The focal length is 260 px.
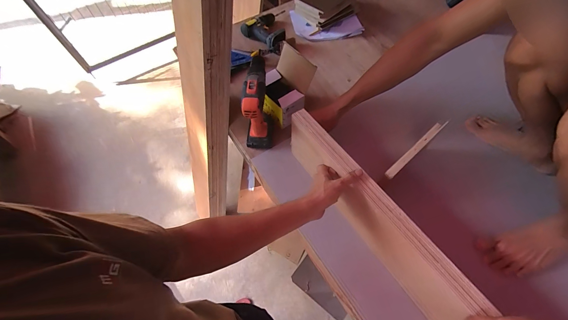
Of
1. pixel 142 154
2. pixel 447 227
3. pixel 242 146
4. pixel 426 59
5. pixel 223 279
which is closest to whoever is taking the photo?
pixel 426 59

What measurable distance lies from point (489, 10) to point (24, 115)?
9.117 feet

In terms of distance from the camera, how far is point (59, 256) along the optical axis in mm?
224

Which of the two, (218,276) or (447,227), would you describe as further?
(218,276)

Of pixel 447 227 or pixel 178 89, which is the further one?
pixel 178 89

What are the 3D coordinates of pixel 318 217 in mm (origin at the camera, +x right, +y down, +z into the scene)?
(67, 114, 515)

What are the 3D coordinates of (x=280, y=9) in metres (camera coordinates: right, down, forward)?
(-0.014, -0.680, 1.186)

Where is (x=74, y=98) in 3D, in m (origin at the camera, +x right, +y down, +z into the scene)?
(-1.644, -0.482, 2.054)

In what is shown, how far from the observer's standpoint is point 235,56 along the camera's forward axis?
1.005m

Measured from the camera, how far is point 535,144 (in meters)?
0.677

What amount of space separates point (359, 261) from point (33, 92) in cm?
270.9

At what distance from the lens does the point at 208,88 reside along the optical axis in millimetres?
726

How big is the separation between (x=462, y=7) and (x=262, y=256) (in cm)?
131.7

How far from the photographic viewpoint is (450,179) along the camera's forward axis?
73.1 cm

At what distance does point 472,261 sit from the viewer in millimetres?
641

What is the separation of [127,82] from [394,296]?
95.53 inches

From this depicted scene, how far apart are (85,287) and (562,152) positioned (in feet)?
2.040

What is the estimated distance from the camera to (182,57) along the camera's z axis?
0.741 meters

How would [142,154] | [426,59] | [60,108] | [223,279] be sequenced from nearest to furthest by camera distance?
[426,59] → [223,279] → [142,154] → [60,108]

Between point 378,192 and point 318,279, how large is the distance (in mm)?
628

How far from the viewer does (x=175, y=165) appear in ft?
5.707

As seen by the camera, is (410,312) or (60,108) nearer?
(410,312)

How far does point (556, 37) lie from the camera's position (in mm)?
455
